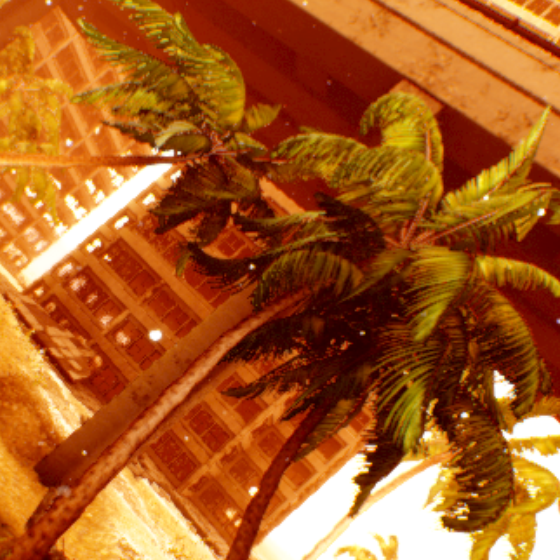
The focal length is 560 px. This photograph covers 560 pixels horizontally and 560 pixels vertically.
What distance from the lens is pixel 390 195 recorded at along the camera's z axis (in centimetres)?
1136

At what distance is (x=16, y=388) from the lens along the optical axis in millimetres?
19707

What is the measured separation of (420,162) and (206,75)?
502 centimetres

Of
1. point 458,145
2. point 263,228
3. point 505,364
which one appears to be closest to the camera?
point 505,364

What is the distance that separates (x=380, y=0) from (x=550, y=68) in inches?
227

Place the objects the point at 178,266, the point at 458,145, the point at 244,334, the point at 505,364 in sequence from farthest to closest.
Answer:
the point at 458,145, the point at 178,266, the point at 505,364, the point at 244,334

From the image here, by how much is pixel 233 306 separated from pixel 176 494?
17971 millimetres

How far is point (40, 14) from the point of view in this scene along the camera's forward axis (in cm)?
3326

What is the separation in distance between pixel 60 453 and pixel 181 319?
26.0m

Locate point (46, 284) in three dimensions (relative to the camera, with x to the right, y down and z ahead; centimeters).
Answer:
(-1860, 34, 4189)

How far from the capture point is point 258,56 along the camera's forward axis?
2559cm

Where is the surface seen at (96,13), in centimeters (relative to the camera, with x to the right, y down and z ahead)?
(-1175, -1640, 3601)

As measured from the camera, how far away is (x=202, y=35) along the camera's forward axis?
27.7 metres

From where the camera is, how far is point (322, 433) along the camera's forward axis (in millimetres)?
13829

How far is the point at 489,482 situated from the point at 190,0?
81.5ft

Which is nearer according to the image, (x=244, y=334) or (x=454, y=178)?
(x=244, y=334)

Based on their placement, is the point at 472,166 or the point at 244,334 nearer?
the point at 244,334

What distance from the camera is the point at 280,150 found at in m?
11.8

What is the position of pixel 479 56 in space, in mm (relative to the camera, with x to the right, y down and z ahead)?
(5771, -6597, 19846)

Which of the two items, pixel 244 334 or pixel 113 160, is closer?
pixel 244 334

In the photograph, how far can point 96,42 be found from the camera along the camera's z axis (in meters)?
13.3

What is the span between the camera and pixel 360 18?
21.1m

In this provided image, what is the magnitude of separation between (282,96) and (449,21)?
25.0 ft
